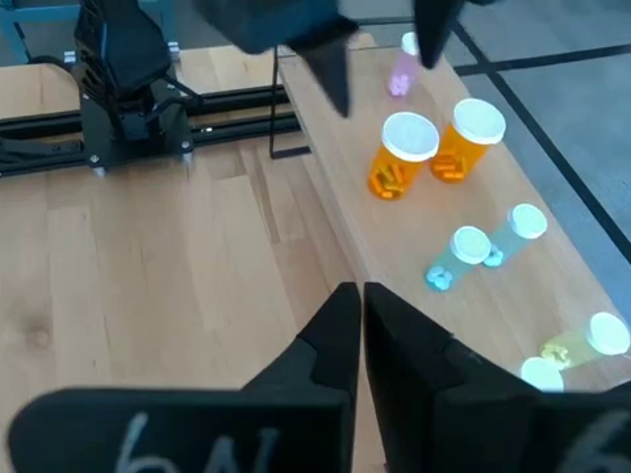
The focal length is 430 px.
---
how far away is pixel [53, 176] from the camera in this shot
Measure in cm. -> 51.3 cm
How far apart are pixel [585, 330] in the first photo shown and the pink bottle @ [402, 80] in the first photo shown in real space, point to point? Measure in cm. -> 29.0 cm
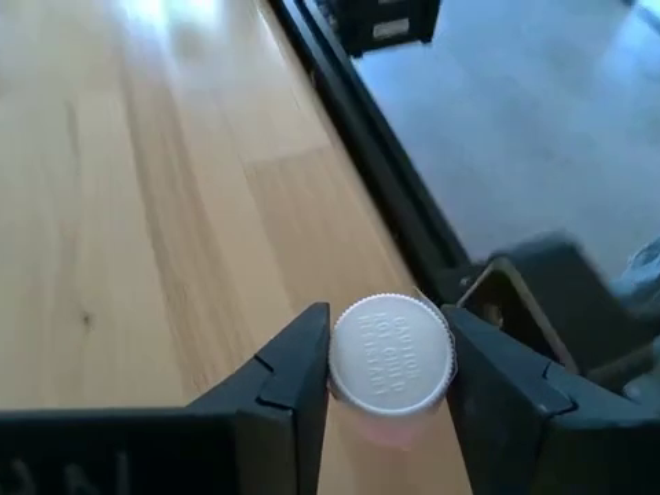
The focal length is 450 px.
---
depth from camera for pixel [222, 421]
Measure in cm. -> 3.9 cm
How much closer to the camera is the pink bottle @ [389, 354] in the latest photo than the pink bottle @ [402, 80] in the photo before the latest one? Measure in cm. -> 34.6 cm
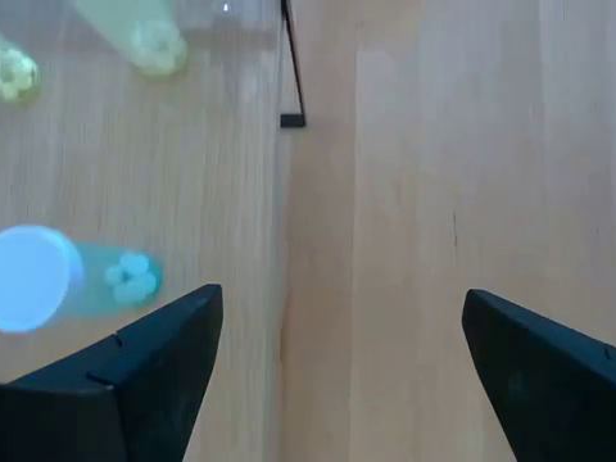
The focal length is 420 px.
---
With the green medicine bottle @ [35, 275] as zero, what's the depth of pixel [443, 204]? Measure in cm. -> 19.7 cm
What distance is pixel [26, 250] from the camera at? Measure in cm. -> 11.1 cm
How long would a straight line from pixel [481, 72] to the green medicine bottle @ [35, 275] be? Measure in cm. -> 32.0 cm
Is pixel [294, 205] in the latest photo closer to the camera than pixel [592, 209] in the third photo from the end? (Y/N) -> Y
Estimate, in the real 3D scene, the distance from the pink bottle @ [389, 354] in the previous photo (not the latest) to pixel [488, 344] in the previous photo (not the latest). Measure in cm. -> 2.3 cm
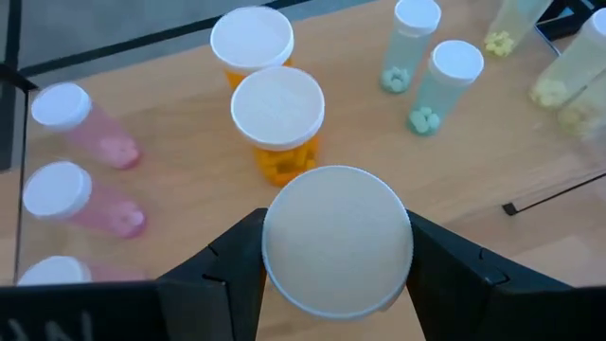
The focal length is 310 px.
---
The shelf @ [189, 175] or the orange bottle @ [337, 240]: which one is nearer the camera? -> the orange bottle
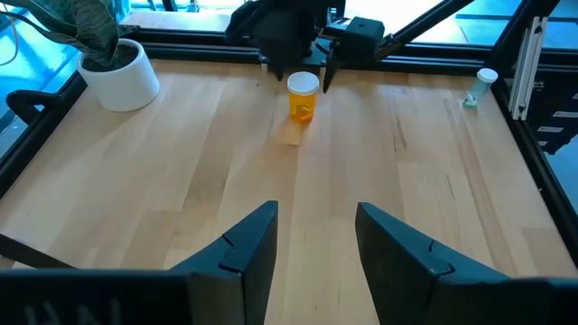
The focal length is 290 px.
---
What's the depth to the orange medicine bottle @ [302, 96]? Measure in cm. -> 42.1 cm
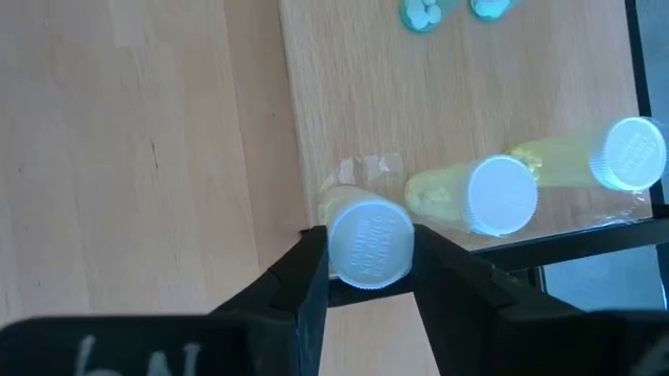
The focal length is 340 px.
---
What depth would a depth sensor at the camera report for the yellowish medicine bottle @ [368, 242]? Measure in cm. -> 10.0 cm
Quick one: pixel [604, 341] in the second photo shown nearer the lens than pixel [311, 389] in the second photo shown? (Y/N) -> N
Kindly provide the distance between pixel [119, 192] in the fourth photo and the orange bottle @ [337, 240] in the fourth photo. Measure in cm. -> 17.4 cm
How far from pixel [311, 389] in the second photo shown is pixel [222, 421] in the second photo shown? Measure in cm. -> 3.8 cm
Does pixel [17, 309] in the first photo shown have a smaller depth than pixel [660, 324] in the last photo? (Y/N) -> N
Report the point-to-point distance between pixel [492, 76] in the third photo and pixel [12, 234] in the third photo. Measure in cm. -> 32.3 cm
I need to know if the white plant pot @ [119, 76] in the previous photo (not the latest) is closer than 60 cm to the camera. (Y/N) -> Y
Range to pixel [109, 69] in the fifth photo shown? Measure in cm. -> 44.9 cm
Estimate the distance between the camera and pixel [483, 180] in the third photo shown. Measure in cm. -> 30.7 cm
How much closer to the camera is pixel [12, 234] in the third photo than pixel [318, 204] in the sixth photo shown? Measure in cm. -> 5.3 cm
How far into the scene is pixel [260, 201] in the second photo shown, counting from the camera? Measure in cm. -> 20.8 cm
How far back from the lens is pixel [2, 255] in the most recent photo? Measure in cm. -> 27.1 cm
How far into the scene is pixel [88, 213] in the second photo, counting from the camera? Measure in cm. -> 20.2 cm
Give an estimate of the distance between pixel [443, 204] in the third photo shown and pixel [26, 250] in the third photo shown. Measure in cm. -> 26.5 cm
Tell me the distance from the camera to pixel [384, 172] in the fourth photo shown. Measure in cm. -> 20.5 cm
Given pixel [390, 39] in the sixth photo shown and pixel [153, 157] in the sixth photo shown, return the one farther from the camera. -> pixel [153, 157] in the sixth photo shown
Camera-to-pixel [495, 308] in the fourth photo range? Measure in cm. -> 5.7 cm
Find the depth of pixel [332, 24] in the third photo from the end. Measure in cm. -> 25.9 cm
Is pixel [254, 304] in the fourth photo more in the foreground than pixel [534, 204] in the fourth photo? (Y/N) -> Y
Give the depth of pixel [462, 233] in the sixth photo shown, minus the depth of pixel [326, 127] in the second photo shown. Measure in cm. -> -8.0 cm
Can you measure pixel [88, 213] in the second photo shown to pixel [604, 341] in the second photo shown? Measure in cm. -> 20.5 cm
